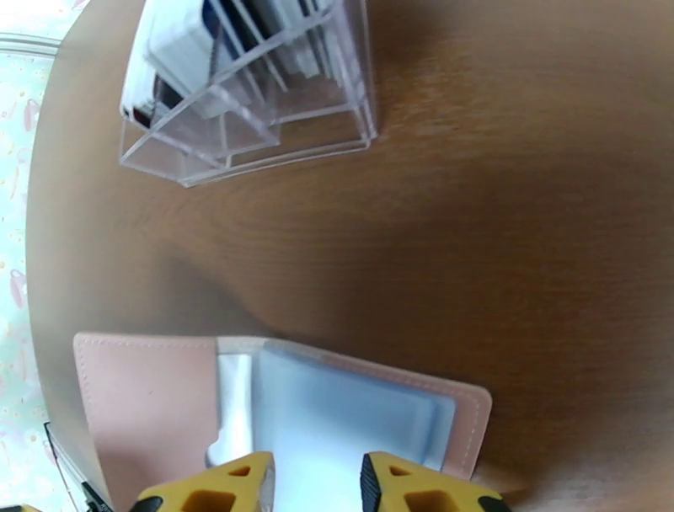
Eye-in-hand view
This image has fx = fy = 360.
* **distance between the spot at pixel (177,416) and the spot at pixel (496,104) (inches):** 6.2
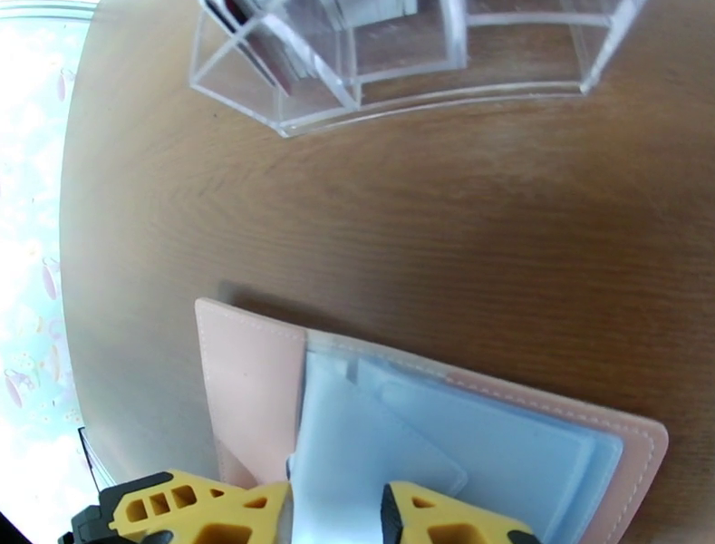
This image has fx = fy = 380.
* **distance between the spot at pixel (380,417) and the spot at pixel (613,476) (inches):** 2.6
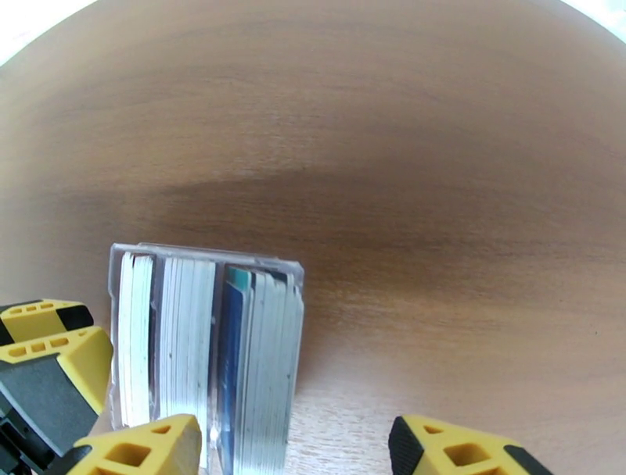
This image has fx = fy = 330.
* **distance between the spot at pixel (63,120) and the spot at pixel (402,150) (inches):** 10.8
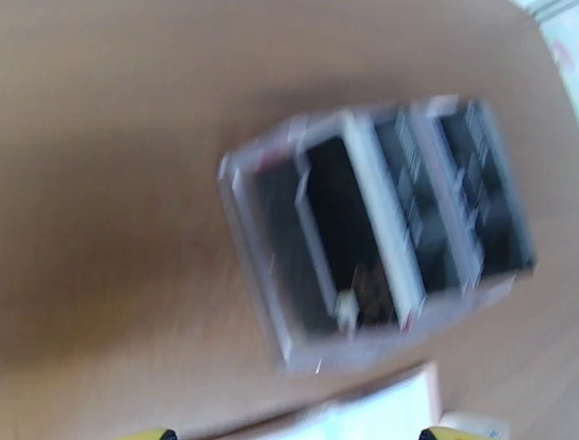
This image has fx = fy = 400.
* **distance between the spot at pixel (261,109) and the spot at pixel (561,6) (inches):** 25.8
